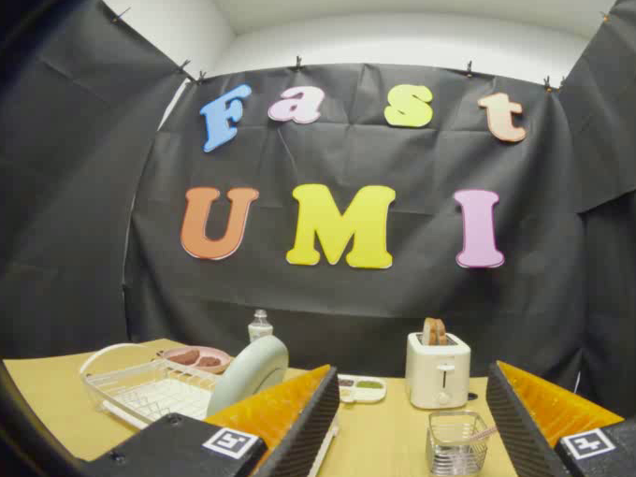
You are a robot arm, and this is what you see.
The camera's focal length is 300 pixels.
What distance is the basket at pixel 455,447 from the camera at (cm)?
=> I'd estimate 24.9cm.
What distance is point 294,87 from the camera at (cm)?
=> I'd estimate 117.2cm.
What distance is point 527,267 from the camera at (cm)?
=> I'd estimate 82.1cm.
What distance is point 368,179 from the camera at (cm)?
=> I'd estimate 100.4cm.
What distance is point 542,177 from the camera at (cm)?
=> I'd estimate 85.9cm.
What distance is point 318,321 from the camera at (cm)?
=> I'd estimate 92.2cm.
